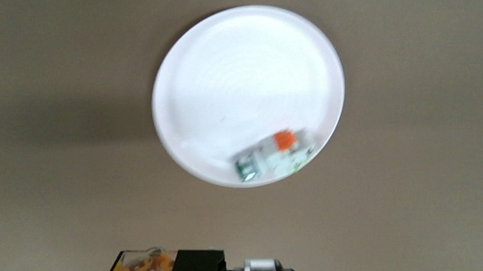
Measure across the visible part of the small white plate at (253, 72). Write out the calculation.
Physical span ≈ 18.5 cm
Edges: (153, 96), (343, 96)
Apparent span = 343 - 153 = 190 px
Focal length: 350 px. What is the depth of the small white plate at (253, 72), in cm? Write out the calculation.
Distance = focal length × physical span / apparent span = 350 × 18.5 / 190 = 34.1 cm
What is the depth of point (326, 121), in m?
0.357
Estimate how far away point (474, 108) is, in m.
0.372
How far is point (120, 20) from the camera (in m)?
0.303
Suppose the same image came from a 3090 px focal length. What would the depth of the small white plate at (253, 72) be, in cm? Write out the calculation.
Distance = focal length × physical span / apparent span = 3090 × 18.5 / 190 = 300.9 cm
